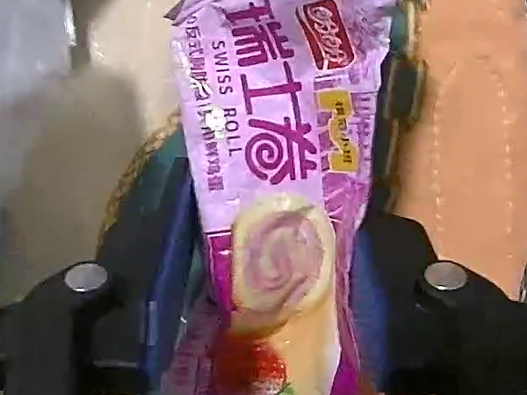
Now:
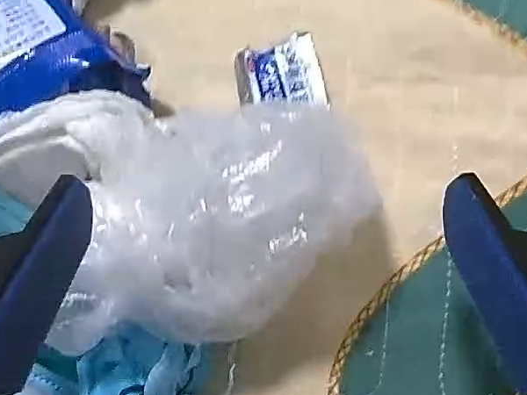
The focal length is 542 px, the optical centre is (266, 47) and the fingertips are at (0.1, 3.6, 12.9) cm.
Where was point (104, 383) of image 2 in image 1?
out of view
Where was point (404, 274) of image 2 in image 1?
[158, 141]
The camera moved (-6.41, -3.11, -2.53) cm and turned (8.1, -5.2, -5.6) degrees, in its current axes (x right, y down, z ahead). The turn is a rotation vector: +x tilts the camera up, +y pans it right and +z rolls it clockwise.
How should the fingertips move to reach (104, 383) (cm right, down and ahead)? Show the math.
In image 1: out of view, so can't triangulate
Depth by eye ≈ 14.0 cm
Right of the camera ≈ -5.1 cm
Down from the camera ≈ 10.5 cm
Offset = (right, down, depth) − fingertips = (-5.1, 10.5, 14.0) − (0.1, 3.6, 12.9) = (-5.2, 6.9, 1.1) cm
Is that point where the fingertips would close? no
